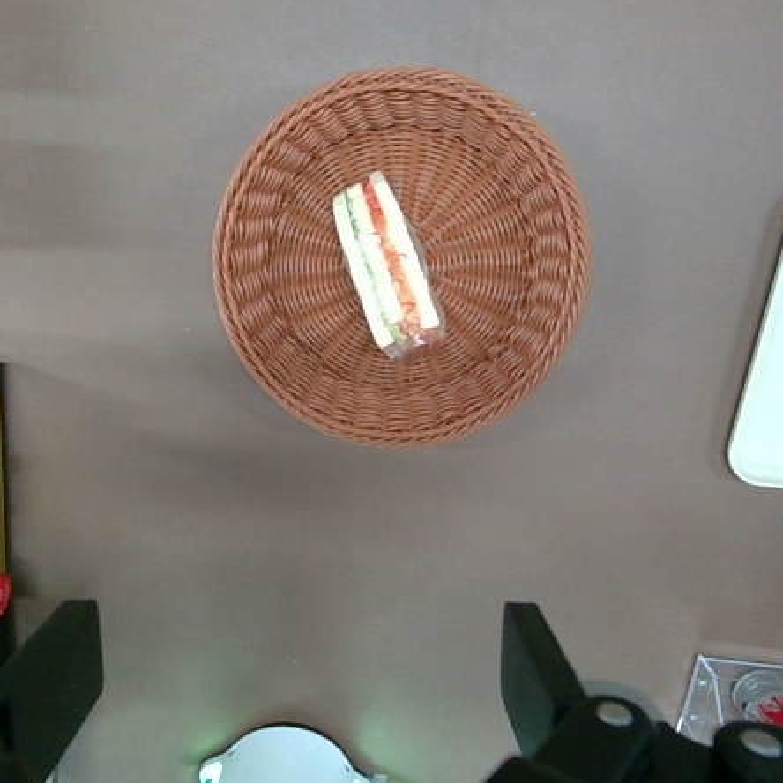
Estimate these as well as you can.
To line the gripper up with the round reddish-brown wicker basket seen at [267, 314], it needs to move 6.2 cm left.
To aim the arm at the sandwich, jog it 3.5 cm right and 8.7 cm up.
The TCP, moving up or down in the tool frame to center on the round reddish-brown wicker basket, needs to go 4.8 cm up.
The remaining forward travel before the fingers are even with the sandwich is 34.6 cm.
